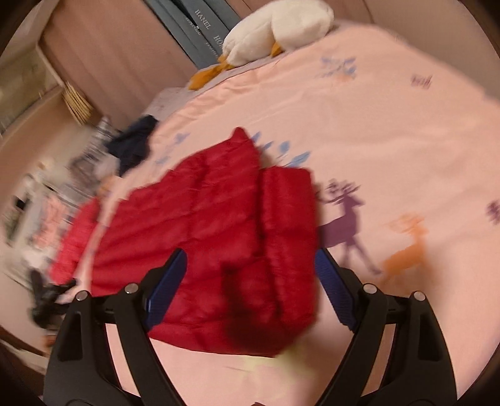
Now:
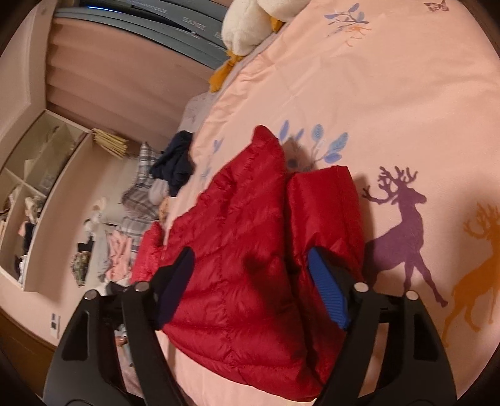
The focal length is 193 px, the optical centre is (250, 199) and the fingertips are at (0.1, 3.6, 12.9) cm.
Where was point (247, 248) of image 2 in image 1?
[222, 214]
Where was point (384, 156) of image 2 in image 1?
[336, 173]
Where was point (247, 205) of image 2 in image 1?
[223, 182]
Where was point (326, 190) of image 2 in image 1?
[299, 182]
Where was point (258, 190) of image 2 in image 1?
[235, 173]
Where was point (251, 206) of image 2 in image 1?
[228, 183]
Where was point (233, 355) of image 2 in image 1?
[194, 315]
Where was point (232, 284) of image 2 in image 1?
[202, 241]
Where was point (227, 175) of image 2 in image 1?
[200, 159]
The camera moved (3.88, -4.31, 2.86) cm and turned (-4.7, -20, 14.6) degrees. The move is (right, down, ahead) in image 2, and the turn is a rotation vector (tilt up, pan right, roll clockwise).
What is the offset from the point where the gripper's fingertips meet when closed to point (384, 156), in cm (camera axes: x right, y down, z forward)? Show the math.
Same point in image 1: (336, 173)
Lens distortion: significant, but it mostly cancels in the depth
Without the rotation = (336, 173) rotated by (4.7, 20, -14.6) degrees = (423, 110)
Shift in y = 110 - 156 = -46 px
Pixels from centre = 110 - 199 = -89 px
Depth = (focal length * move down - pixels from centre * move ahead) / shift = (193 * (-4.31) - (-89) * 2.86) / (-46) = (-831.83 - (-254.54)) / (-46) = -577.29 / (-46) = 12.5 cm
Right of the camera ~ 10.8 cm
Down from the camera ~ -3.4 cm
From the fingertips = (right, down, depth) - fingertips = (10.8, -3.4, 12.5) - (0.1, 3.6, 12.9) = (10.7, -7.0, -0.4) cm
Would the fingertips close on that exact spot? no
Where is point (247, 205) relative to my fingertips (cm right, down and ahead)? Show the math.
Same point in image 1: (223, 182)
Lens distortion: small
Without the rotation = (223, 182) rotated by (4.7, 20, -14.6) degrees = (285, 164)
Shift in y = 164 - 205 = -41 px
Pixels from centre = 164 - 199 = -35 px
Depth = (focal length * move down - pixels from centre * move ahead) / shift = (193 * (-4.31) - (-35) * 2.86) / (-41) = (-831.83 - (-100.1)) / (-41) = -731.73 / (-41) = 17.8 cm
Right of the camera = (x - centre x) * depth / focal length = (247 - 250) * 17.8 / 193 = -0.3 cm
Down from the camera = (y - centre y) * depth / focal length = (205 - 199) * 17.8 / 193 = 0.6 cm
From the fingertips = (right, down, depth) - fingertips = (-0.3, 0.6, 17.8) - (0.1, 3.6, 12.9) = (-0.4, -3.0, 4.9) cm
Would the fingertips close on that exact spot? no
